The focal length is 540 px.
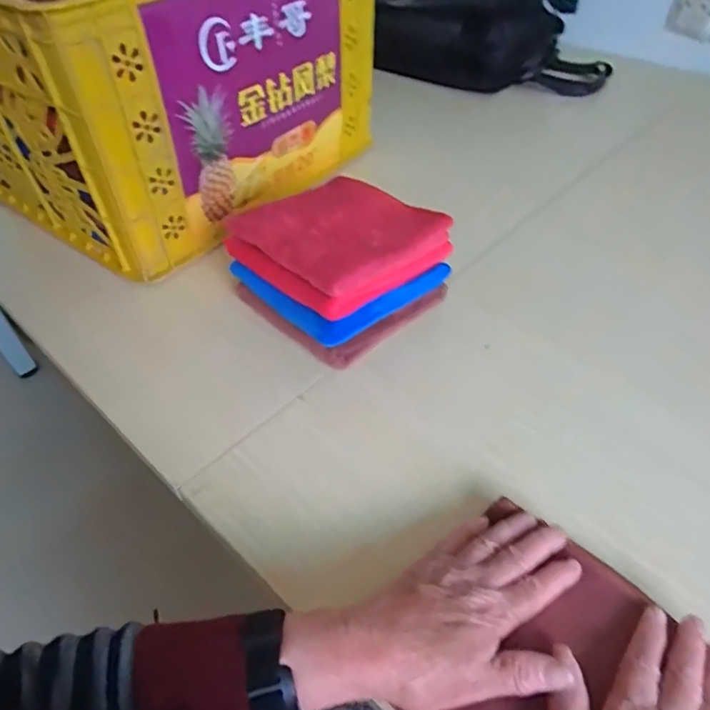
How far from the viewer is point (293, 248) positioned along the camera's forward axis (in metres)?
0.504

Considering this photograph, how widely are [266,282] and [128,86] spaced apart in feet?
0.749

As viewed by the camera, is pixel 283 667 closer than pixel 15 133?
Yes

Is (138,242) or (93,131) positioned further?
(138,242)

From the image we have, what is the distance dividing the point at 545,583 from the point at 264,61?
613 mm

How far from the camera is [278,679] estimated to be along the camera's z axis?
298mm

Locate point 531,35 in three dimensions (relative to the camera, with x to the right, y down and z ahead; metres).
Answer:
(0.382, -0.694, 1.182)

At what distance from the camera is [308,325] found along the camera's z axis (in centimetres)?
52.4

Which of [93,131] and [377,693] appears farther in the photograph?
[93,131]

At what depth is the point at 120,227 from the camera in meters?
0.625

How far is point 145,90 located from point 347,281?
29.6cm

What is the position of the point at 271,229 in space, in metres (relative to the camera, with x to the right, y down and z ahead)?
(-0.080, -0.119, 0.517)

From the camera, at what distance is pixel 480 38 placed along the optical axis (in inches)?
44.45

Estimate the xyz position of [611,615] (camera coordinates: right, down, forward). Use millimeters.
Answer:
(168, 170, 356)

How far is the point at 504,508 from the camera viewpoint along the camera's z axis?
414mm

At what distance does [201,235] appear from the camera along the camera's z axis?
692 millimetres

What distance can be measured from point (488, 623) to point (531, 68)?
1137mm

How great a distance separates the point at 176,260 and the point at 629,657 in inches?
24.06

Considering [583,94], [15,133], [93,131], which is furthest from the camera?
[583,94]

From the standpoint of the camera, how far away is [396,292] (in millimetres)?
542

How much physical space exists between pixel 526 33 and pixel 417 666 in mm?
1271

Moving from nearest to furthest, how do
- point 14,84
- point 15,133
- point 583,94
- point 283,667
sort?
point 283,667, point 14,84, point 15,133, point 583,94

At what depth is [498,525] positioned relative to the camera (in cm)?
39.3
